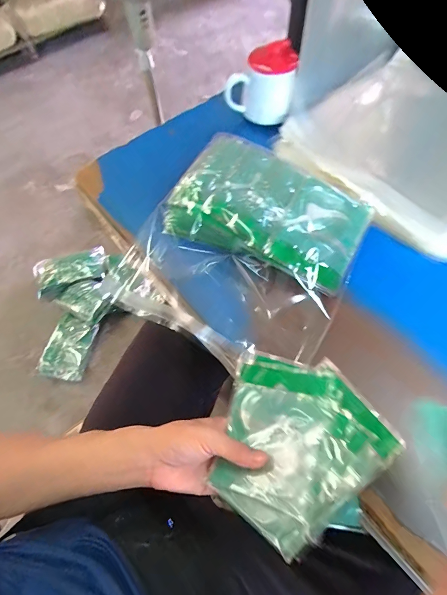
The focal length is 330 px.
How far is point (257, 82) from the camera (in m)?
0.503
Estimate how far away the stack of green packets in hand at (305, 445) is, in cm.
34.1
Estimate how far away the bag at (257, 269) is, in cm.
43.6
